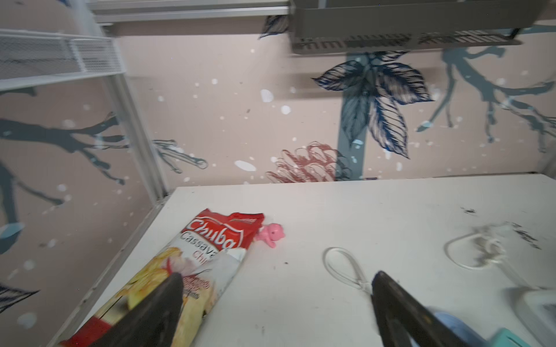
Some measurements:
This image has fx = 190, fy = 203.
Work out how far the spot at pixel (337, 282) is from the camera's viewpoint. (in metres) 0.34 metres
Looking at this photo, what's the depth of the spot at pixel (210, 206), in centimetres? 52 centimetres
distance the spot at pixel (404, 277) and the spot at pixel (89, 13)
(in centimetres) 76 centimetres
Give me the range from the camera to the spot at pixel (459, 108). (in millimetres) 540 millimetres
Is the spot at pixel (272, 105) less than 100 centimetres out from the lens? Yes
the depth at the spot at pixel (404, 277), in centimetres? 34 centimetres
